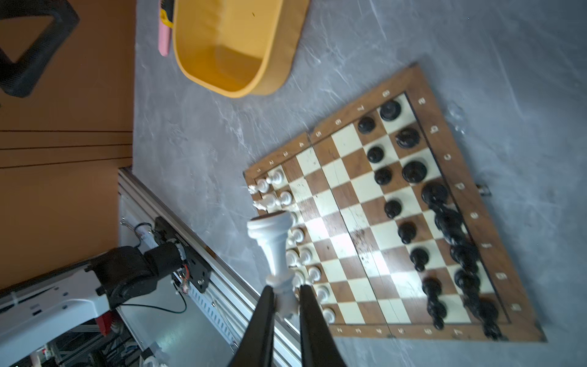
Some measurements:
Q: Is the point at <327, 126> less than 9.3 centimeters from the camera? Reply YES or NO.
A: NO
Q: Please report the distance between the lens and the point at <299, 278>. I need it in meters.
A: 0.276 meters
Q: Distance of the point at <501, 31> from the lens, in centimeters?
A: 16.2 centimeters
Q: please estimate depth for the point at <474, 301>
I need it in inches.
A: 6.9 inches
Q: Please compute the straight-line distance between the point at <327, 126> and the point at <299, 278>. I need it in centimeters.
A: 18.8 centimeters
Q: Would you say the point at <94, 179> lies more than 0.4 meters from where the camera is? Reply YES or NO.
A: YES
